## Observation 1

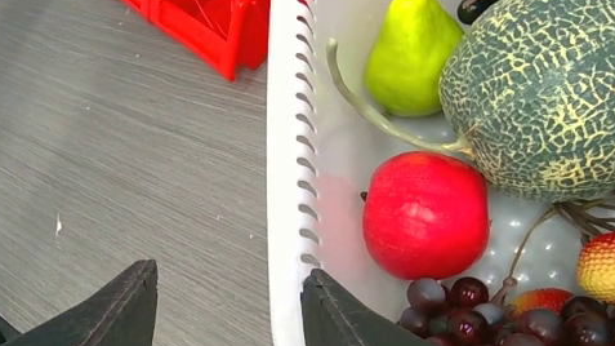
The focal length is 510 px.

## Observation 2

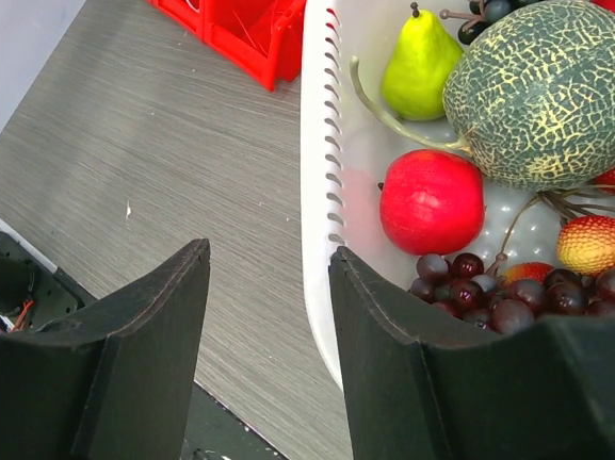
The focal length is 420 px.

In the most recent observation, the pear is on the right.
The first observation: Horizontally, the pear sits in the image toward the right.
